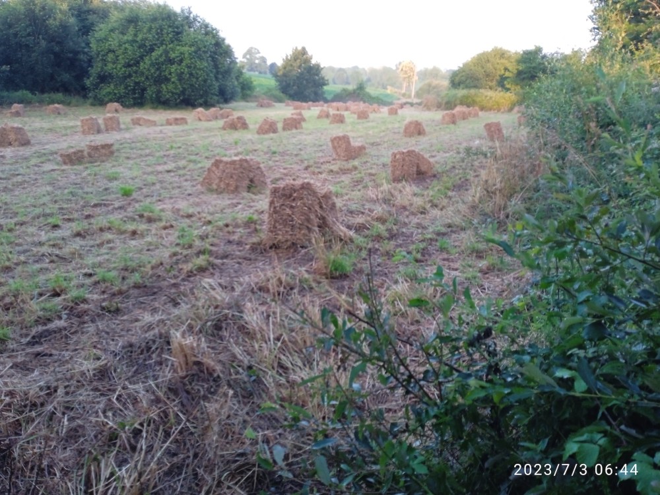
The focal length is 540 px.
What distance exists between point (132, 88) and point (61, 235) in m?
24.6

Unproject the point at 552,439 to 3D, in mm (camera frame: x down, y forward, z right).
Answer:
(539, 1504, 624)

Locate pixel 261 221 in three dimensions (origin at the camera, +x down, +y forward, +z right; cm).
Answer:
(-28, 577, -73)

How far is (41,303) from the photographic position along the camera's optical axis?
385 centimetres

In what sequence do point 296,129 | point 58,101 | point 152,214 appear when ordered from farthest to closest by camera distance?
point 58,101, point 296,129, point 152,214

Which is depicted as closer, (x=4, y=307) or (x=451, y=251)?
(x=4, y=307)

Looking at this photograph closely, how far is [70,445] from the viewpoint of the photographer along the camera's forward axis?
2.80 meters

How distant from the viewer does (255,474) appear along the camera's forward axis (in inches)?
102

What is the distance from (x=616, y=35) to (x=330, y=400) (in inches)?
316

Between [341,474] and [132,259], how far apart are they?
3196mm

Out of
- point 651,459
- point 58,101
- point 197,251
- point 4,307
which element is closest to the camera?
point 651,459

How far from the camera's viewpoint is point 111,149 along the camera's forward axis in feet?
32.0

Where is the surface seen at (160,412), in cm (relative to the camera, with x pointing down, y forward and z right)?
(91, 295, -94)

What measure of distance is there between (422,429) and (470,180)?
6.09m

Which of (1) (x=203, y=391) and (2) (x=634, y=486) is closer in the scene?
(2) (x=634, y=486)

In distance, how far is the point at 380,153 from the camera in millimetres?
10586

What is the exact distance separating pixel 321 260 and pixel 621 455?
10.7 ft

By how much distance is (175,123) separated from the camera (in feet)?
55.7

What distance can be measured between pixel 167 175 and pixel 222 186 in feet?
5.15

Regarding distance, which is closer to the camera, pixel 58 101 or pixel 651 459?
pixel 651 459

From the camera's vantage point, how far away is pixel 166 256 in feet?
15.5

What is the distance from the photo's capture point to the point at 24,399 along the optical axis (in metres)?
3.00

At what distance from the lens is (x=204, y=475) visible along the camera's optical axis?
103 inches
